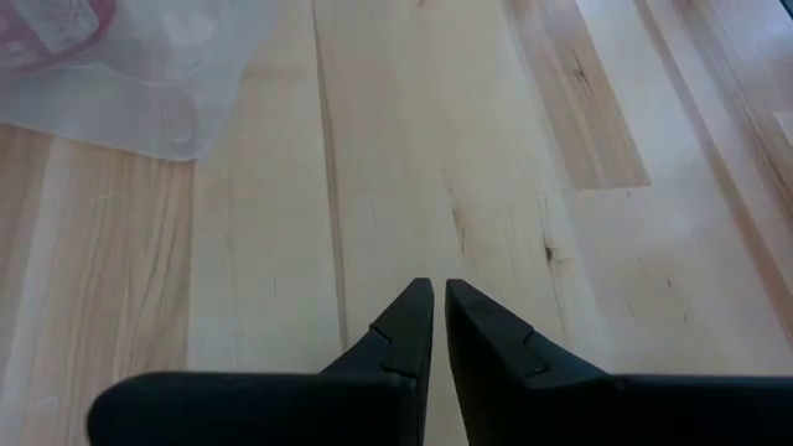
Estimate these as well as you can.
how far is the red can off the gripper line vertically in the hand cam

Up: 65 mm.

How far do I shift left or right to line up with the red can?

Left: 134 mm.

How far does the TCP still need to travel forward to reach the level of the red can?

About 50 mm.

